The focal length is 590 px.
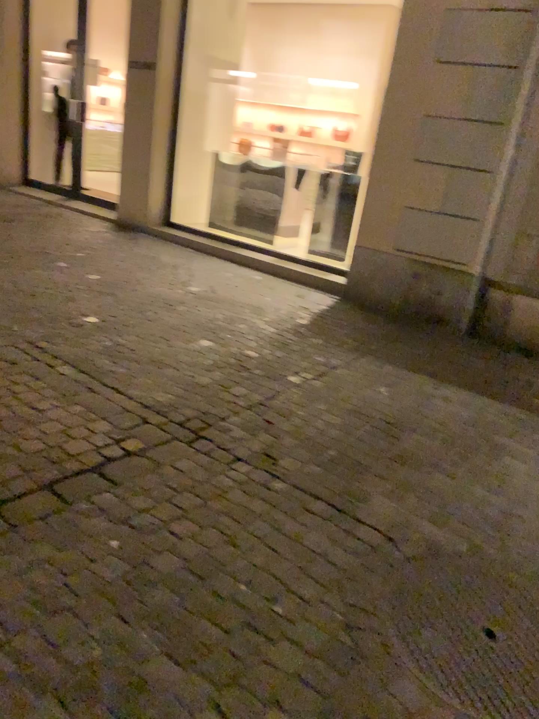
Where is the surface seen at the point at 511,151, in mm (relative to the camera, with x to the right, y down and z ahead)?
(1781, -1468, 4367)

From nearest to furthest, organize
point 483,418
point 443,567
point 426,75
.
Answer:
point 443,567 < point 483,418 < point 426,75

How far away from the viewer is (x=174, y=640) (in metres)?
1.61

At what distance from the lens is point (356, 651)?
169cm

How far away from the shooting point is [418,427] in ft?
10.3

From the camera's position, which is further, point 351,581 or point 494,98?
point 494,98

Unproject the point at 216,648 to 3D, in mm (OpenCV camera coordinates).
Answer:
(-141, 800, 1602)

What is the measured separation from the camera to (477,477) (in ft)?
8.98

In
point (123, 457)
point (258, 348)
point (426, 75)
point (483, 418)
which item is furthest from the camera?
point (426, 75)

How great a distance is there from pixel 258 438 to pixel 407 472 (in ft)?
2.29

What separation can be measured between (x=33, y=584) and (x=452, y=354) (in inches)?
132

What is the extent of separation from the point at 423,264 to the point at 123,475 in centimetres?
341

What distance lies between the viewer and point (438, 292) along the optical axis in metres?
4.89

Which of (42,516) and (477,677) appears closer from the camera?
(477,677)

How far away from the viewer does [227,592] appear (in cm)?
182

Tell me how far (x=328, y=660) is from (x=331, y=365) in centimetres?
230

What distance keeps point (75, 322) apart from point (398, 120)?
312 cm

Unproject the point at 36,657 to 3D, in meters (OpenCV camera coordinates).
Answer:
(-0.58, 0.76, 1.48)

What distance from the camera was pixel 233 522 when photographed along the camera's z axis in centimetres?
215

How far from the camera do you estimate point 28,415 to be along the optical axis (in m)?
2.65

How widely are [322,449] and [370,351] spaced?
4.89ft

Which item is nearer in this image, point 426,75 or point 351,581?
point 351,581

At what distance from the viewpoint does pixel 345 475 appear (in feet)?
8.54
